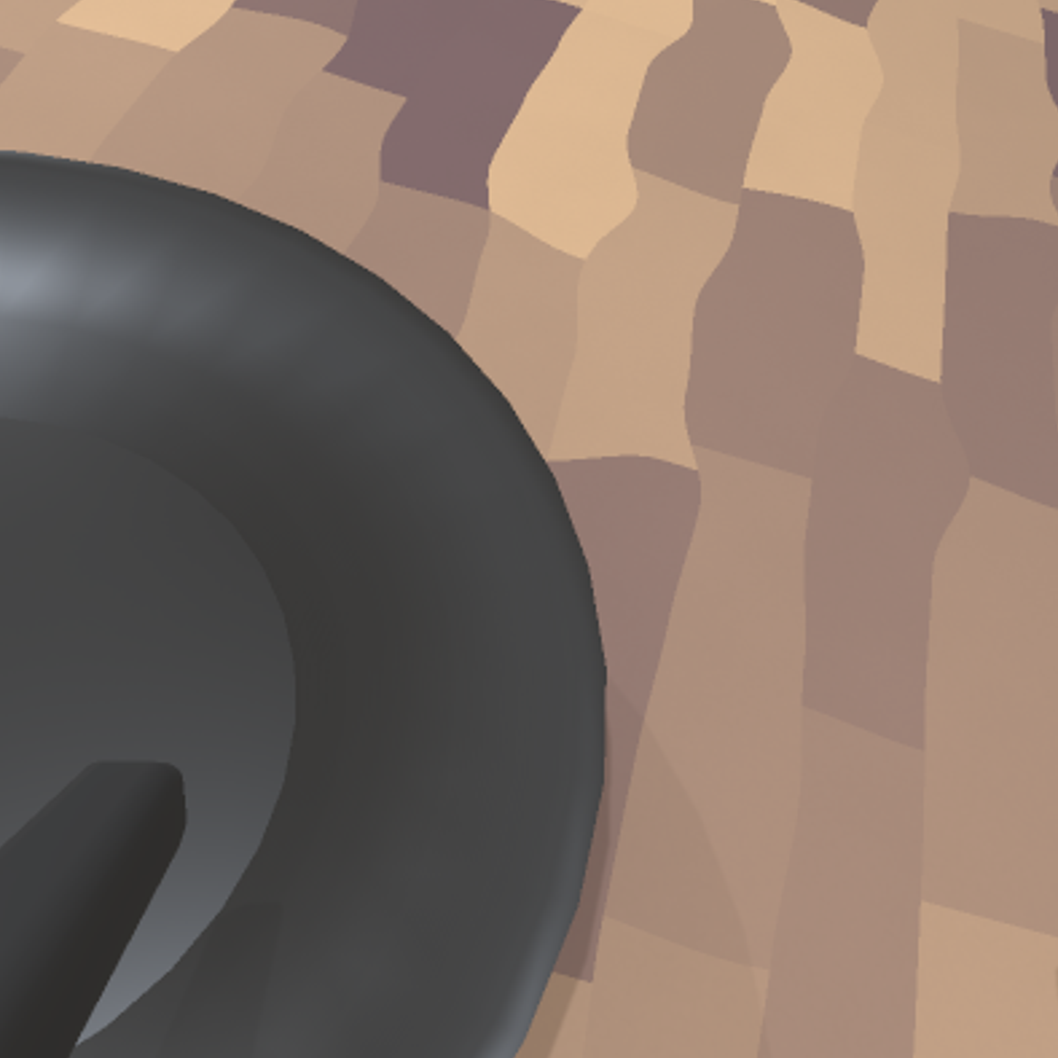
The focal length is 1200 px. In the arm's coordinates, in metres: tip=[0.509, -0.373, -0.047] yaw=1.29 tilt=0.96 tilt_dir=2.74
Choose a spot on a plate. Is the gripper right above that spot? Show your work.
Plate: pixel (146, 573)
Going straight down, the gripper lands at: (593, 973)
Offset right in the image ≈ -0.053 m
Offset up in the image ≈ 0.040 m
Image right, in the arm's axes = (cos(yaw), sin(yaw)) = (cos(1.29), sin(1.29)) = (0.277, 0.961)
Image up, in the arm's axes = (-sin(yaw), cos(yaw)) = (-0.961, 0.277)
Move = offset right × image right + offset up × image up = -0.053 × (0.277, 0.961) + 0.040 × (-0.961, 0.277) = (-0.053, -0.040) m
Goal = tip + move = (0.509, -0.373) + (-0.053, -0.040) = (0.456, -0.413) m
Distance to move = √((-0.053)² + (-0.040)²) = 0.066 m
Lined up (within 0.02 m)? 0.066 ≥ 0.02, so no
